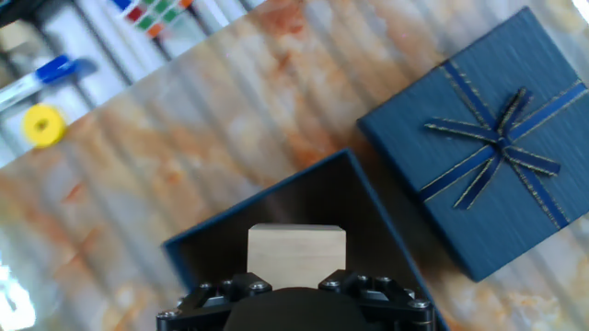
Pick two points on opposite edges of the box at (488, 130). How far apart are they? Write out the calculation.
Real span: about 14.8 cm
Edges: (443, 64), (556, 230)
Span in the image = sqrt((556 - 443)^2 + (230 - 64)^2) = 201 px
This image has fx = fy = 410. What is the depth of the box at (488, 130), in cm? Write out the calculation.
Depth = focal length * real span / span in the image = 410 * 14.8 / 201 = 30.2 cm
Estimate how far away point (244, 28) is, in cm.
34.8
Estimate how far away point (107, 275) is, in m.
0.358
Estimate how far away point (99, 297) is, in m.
0.358
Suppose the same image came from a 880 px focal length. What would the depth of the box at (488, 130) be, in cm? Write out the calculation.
Depth = focal length * real span / span in the image = 880 * 14.8 / 201 = 64.8 cm
